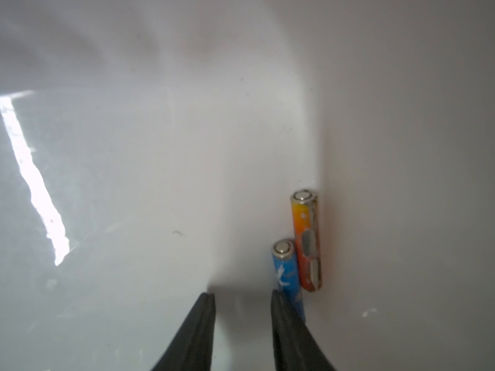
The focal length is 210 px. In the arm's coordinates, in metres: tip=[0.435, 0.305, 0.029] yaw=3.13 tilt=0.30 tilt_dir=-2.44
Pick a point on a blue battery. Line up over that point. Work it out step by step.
Blue battery: at (284, 249)
Going straight down, the gripper lands at: (242, 294)
Gap right in the image ~ 0.017 m
Gap up in the image ~ 0.024 m
Image right, in the arm's axes = (cos(yaw), sin(yaw)) = (cos(3.13), sin(3.13)) = (-1.000, 0.012)
Image up, in the arm's axes = (-sin(yaw), cos(yaw)) = (-0.012, -1.000)
Move = gap right * image right + gap up * image up = 0.017 * (-1.000, 0.012) + 0.024 * (-0.012, -1.000) = (-0.017, -0.024) m
New position = tip + move = (0.435, 0.305) + (-0.017, -0.024) = (0.418, 0.281) m
Length of the move = sqrt((-0.017)**2 + (-0.024)**2) = 0.029 m
Lined up before moving (within 0.02 m)? 0.029 >= 0.02, so no
